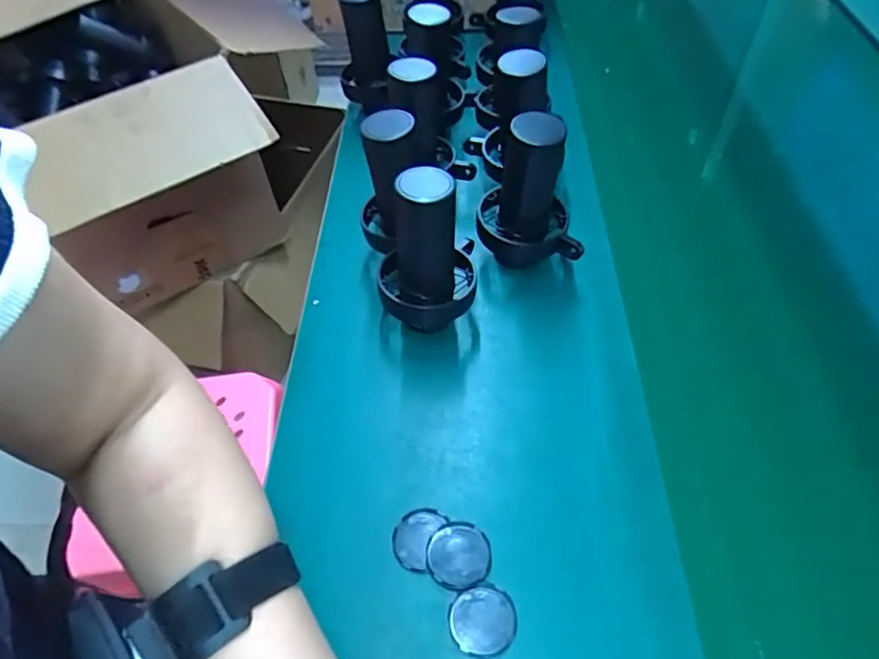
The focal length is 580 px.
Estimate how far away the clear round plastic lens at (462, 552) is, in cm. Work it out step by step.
Opposite edges: (458, 522), (458, 591)
True size ~ 5.5 cm
Size in the image = 591 - 522 = 69 px
Depth = focal length * true size / size in the image = 580 * 5.5 / 69 = 46.2 cm
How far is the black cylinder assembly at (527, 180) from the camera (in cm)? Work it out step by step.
Opposite edges: (514, 117), (535, 264)
True size ~ 15.6 cm
Size in the image = sqrt((535 - 514)**2 + (264 - 117)**2) = 148 px
Depth = focal length * true size / size in the image = 580 * 15.6 / 148 = 61.1 cm
